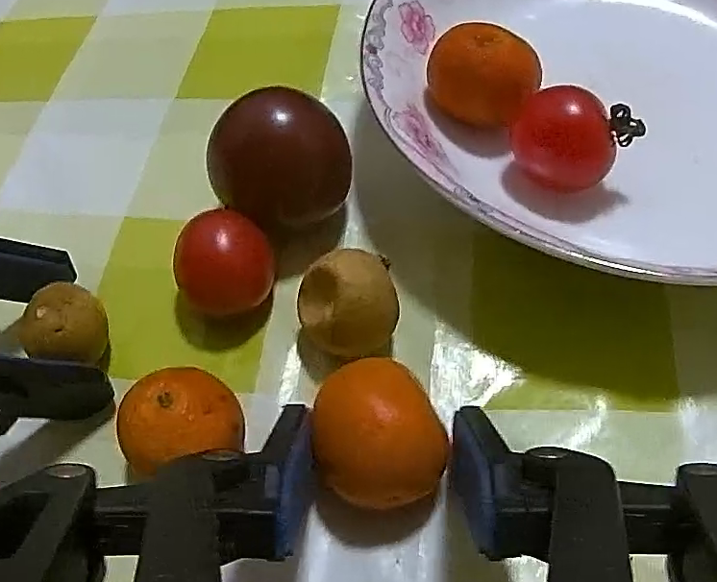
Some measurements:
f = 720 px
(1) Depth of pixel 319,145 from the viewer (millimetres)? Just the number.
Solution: 189
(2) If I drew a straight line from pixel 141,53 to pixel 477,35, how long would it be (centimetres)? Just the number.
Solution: 14.2
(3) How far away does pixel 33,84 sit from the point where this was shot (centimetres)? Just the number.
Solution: 26.4
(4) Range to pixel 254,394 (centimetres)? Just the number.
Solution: 18.3
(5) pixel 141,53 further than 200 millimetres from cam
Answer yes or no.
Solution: yes
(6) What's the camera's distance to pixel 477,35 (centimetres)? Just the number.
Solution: 20.2
